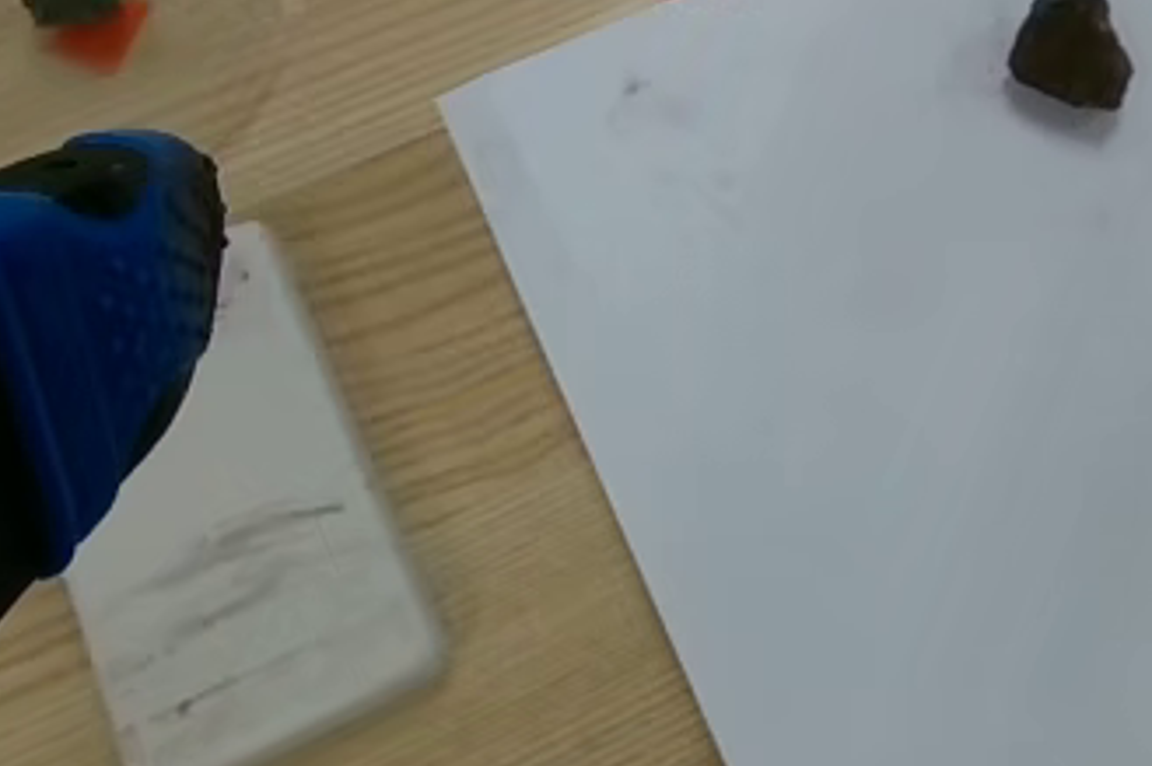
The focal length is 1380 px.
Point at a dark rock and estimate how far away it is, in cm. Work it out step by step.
Pixel: (1066, 54)
Edge pixels: (1026, 18), (1132, 71)
Apparent size = √((1132 − 1026)² + (71 − 18)²) = 119 px
True size ≈ 2.5 cm
Distance = focal length × true size ÷ apparent size = 1380 × 2.5 ÷ 119 = 29.0 cm
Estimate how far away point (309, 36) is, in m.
0.32
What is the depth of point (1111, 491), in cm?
27.8
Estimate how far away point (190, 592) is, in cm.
26.4
